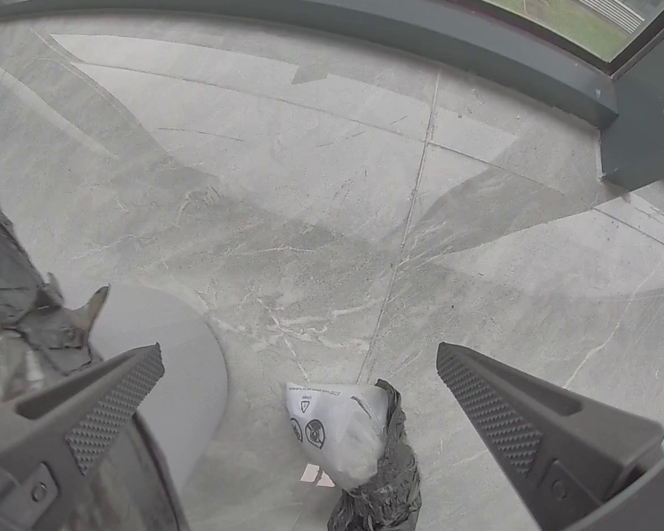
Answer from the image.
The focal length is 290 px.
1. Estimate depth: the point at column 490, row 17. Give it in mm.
About 273 mm.
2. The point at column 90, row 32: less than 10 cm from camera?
no
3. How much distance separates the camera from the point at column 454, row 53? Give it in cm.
Approximately 29.5 cm.
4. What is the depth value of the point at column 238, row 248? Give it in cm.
I'd estimate 29.0 cm.
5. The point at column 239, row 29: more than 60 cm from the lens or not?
no
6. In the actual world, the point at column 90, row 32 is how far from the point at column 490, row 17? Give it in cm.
Approximately 62.9 cm.
